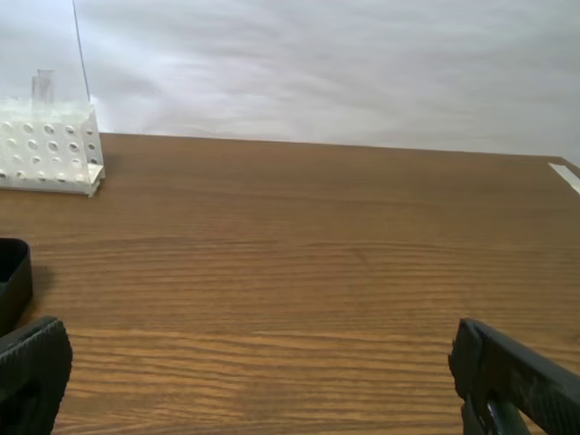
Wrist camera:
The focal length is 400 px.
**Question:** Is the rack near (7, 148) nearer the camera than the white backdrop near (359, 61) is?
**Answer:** yes

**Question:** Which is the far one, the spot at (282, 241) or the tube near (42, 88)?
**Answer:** the tube near (42, 88)

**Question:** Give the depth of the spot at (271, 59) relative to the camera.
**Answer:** about 21.9 inches

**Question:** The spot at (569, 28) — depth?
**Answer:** about 22.6 inches

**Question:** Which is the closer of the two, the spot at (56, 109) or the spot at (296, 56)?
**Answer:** the spot at (56, 109)

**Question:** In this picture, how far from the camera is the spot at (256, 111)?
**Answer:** about 23.6 inches

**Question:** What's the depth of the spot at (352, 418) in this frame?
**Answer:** about 10.4 inches

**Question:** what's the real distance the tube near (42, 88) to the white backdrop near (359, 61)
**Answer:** about 17.9 inches

